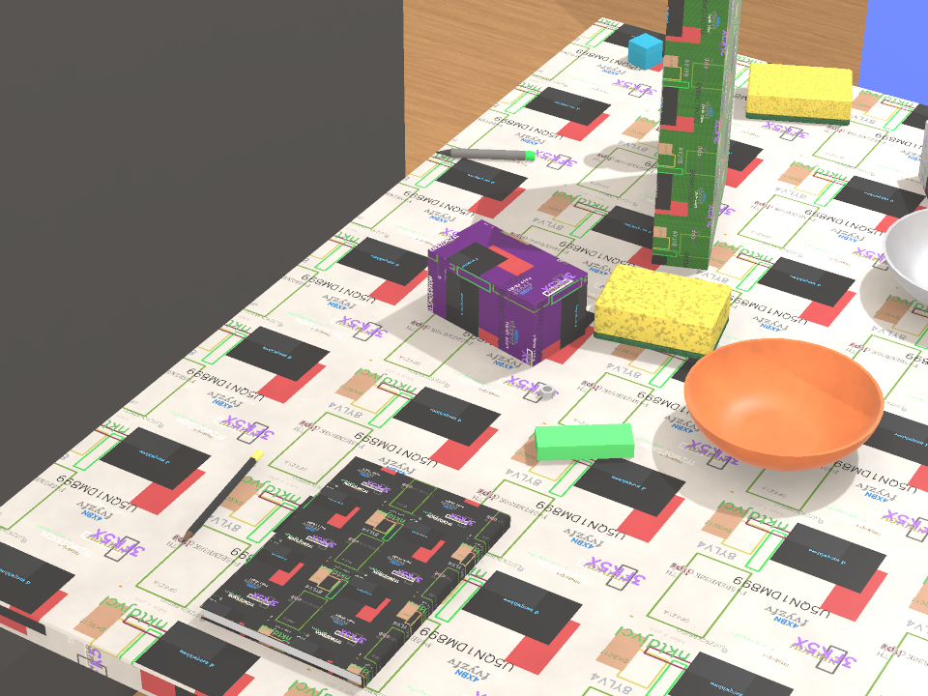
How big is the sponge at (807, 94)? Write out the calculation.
Actual size ~ 11.5 cm
Endpoints: (747, 90), (852, 97)
Apparent size = sqrt((852 - 747)**2 + (97 - 90)**2) = 105 px
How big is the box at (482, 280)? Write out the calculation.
Actual size ~ 16.7 cm
Endpoints: (427, 253), (585, 332)
Apparent size = sqrt((585 - 427)**2 + (332 - 253)**2) = 177 px
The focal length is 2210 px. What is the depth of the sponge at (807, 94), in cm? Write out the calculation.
Distance from the camera = focal length * actual size / apparent size = 2210 * 11.5 / 105 = 242.0 cm
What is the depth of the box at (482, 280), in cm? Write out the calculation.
Distance from the camera = focal length * actual size / apparent size = 2210 * 16.7 / 177 = 208.5 cm
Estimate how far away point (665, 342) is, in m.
2.08
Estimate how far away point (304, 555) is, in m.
1.82
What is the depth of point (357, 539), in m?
1.84
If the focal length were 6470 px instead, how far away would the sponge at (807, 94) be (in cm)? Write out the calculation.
Distance from the camera = focal length * actual size / apparent size = 6470 * 11.5 / 105 = 708.6 cm
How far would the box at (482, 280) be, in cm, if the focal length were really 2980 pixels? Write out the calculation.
Distance from the camera = focal length * actual size / apparent size = 2980 * 16.7 / 177 = 281.2 cm
